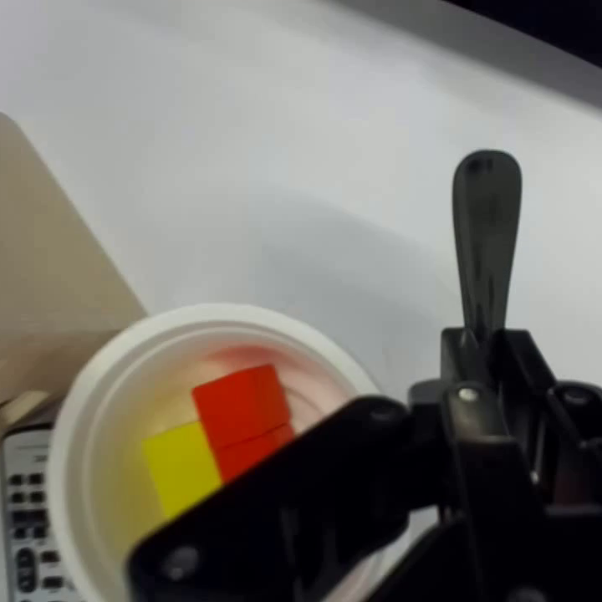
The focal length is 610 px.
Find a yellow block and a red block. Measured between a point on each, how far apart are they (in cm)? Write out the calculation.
Yellow block: at (185, 473), depth ≈ 27.1 cm
Red block: at (240, 402), depth ≈ 27.4 cm
Difference in the image plane ≈ 3.9 cm
Depth difference = 27.4 - 27.1 = 0.3 cm
Total distance = √(difference in the image plane² + depth difference²) = √(3.9² + 0.3²) = 3.9 cm
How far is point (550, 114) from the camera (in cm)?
29.0
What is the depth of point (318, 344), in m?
0.272
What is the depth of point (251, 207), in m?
0.308
